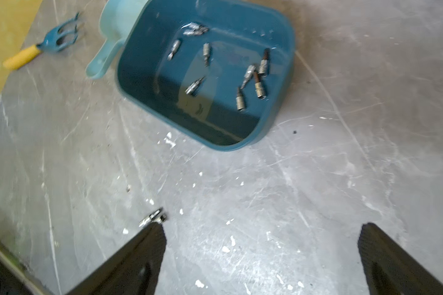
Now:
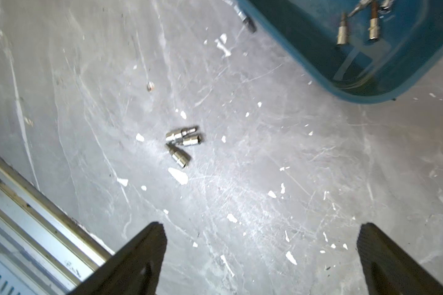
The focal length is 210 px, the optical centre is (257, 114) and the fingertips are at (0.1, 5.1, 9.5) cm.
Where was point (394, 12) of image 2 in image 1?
[270, 73]
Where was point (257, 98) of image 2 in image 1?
[198, 170]
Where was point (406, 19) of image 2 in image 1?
[278, 73]
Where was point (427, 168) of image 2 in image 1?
[344, 180]
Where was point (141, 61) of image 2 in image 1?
[121, 171]
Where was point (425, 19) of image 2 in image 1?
[288, 68]
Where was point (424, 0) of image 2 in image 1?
[285, 57]
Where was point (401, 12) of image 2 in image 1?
[274, 71]
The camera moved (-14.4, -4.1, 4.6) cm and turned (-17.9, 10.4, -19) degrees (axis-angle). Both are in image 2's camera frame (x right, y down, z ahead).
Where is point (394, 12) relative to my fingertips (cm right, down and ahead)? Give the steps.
Same point in image 1: (270, 73)
Lens distortion: small
With the camera's turn undone = (270, 73) rotated by (17.9, -10.4, 19) degrees = (257, 0)
Parallax in x = 257 - 394 = -137 px
Pixels from centre = 257 - 257 = 0 px
Depth = (focal length * move right - pixels from centre * move ahead) / parallax = (210 * (-14.4) - 0 * 4.6) / (-137) = (-3024 - 0) / (-137) = -3024 / (-137) = 22.1 cm
Right of the camera ~ 14.4 cm
Down from the camera ~ -9.9 cm
Offset = (right, down, depth) - fingertips = (14.4, -9.9, 22.1) - (0.1, 5.1, 9.5) = (14.3, -15.0, 12.6) cm
Would the fingertips close on that exact spot? no
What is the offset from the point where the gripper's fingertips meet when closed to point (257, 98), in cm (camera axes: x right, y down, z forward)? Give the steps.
Same point in image 1: (198, 170)
Lens distortion: small
With the camera's turn undone = (198, 170) rotated by (17.9, -10.4, 19) degrees = (151, 76)
Parallax in x = 151 - 257 = -106 px
Pixels from centre = 151 - 257 = -106 px
Depth = (focal length * move right - pixels from centre * move ahead) / parallax = (210 * (-14.4) - (-106) * 4.6) / (-106) = (-3024 - (-487.6)) / (-106) = -2536.4 / (-106) = 23.9 cm
Right of the camera ~ -0.1 cm
Down from the camera ~ -1.7 cm
Offset = (right, down, depth) - fingertips = (-0.1, -1.7, 23.9) - (0.1, 5.1, 9.5) = (-0.2, -6.8, 14.4) cm
Would the fingertips close on that exact spot? no
